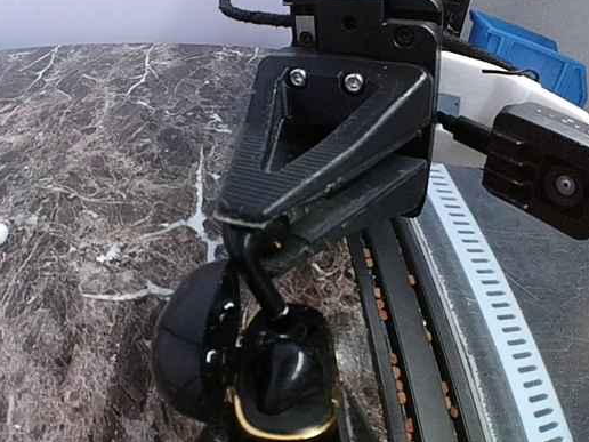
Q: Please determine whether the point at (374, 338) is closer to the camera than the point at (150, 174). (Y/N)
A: Y.
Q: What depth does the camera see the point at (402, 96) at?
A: About 0.115 m.
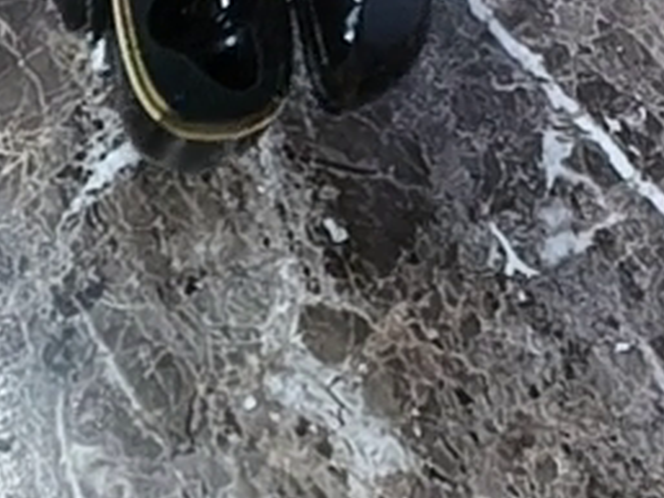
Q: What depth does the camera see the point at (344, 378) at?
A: About 0.209 m.
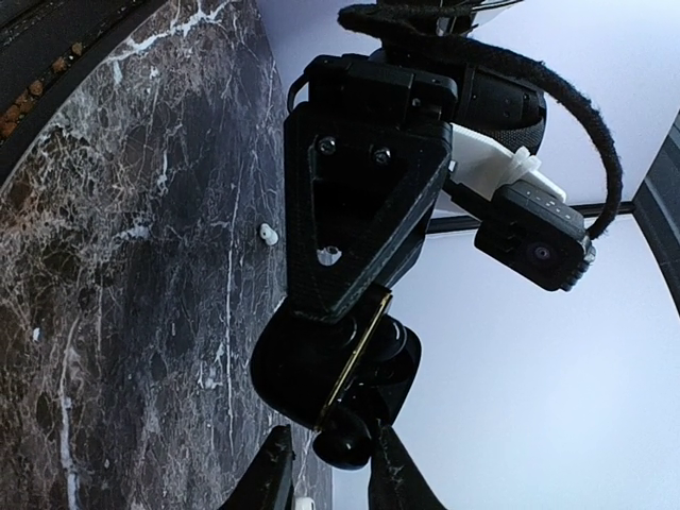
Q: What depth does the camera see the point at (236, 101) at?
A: About 0.351 m.
